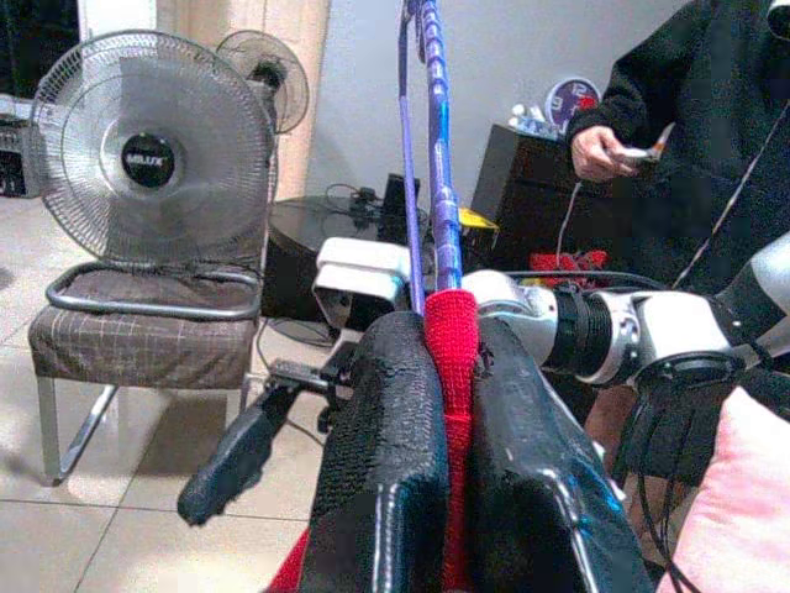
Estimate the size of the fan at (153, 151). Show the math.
Physical span ≈ 45.5 cm
Endpoints: (32, 151), (273, 151)
Span in pixels = 273 - 32 = 241 px
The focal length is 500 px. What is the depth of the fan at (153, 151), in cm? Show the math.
Distance = focal length × physical span / span in pixels = 500 × 45.5 / 241 = 94.4 cm
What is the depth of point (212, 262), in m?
1.167
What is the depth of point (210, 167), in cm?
98.7
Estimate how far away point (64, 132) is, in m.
0.944
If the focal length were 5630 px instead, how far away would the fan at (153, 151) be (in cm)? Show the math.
Distance = focal length × physical span / span in pixels = 5630 × 45.5 / 241 = 1062.9 cm
